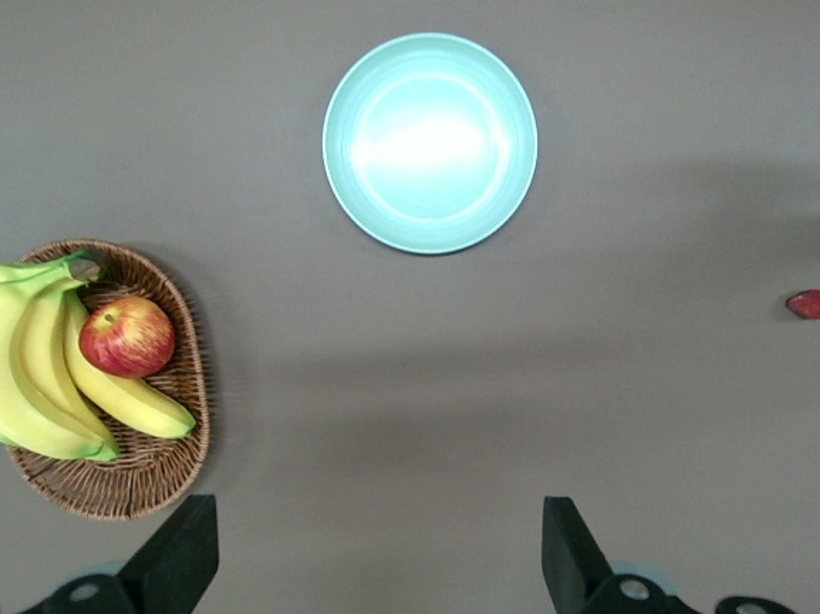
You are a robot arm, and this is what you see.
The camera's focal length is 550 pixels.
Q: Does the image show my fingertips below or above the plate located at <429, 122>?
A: below
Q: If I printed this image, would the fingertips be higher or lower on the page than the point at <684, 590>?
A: higher
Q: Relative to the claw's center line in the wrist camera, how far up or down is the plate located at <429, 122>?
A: up: 19.7 cm
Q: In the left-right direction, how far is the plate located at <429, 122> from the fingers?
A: right: 2.2 cm
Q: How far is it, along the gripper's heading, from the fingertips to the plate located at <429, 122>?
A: approx. 37.2 cm
